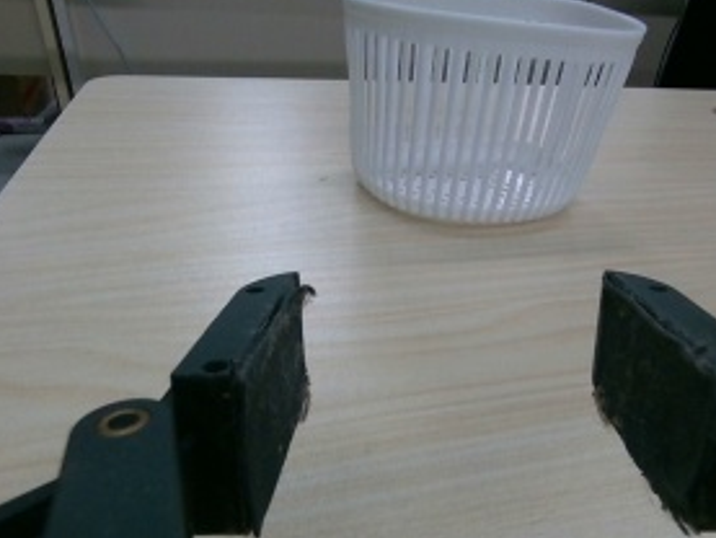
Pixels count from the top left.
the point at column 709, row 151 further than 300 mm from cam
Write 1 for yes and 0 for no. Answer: 1
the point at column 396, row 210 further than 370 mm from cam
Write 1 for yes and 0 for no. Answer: 0
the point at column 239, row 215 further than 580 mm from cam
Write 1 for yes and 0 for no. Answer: 0
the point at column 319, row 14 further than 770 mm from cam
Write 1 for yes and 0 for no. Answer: 1
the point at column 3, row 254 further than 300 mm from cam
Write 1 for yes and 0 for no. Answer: 0
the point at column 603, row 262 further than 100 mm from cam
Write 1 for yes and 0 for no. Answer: 1
